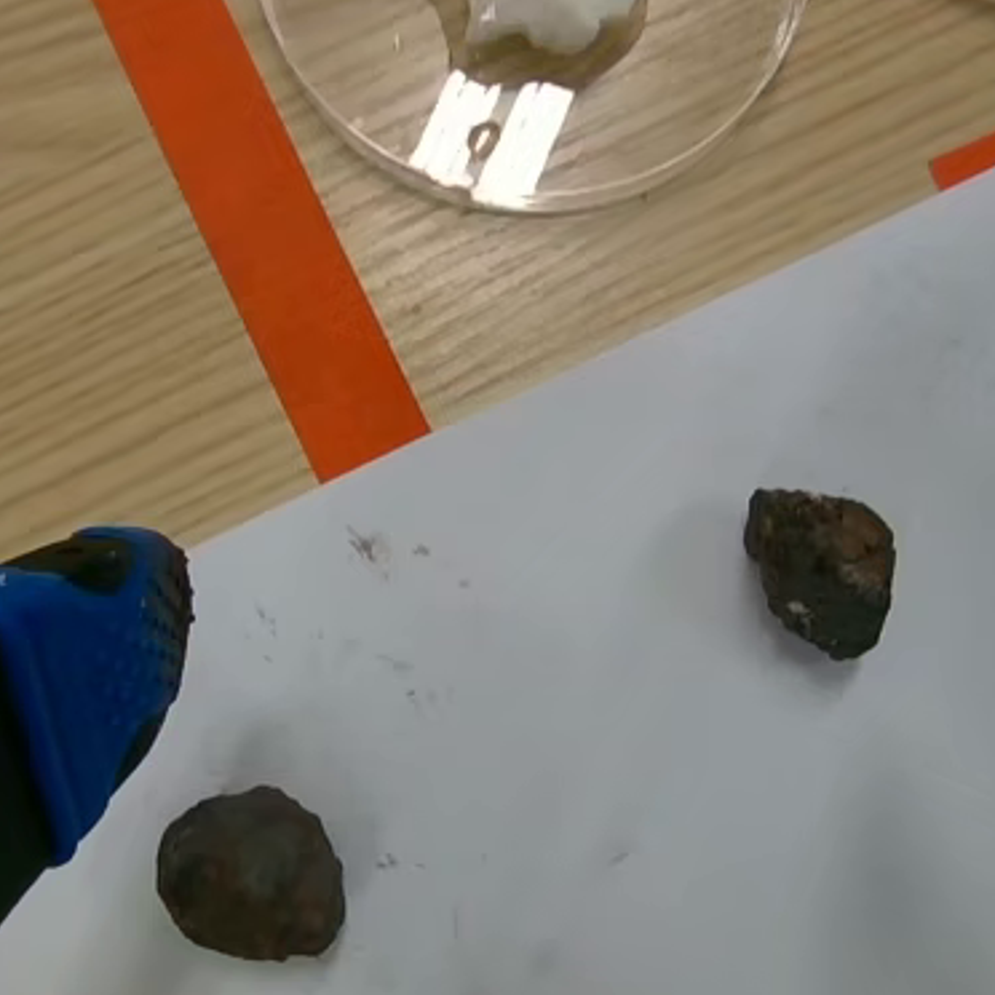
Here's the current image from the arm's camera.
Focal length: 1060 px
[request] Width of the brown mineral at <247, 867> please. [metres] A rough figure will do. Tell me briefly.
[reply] Just about 0.03 meters.
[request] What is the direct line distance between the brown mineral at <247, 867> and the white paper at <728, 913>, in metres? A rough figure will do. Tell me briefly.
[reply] roughly 0.08 meters
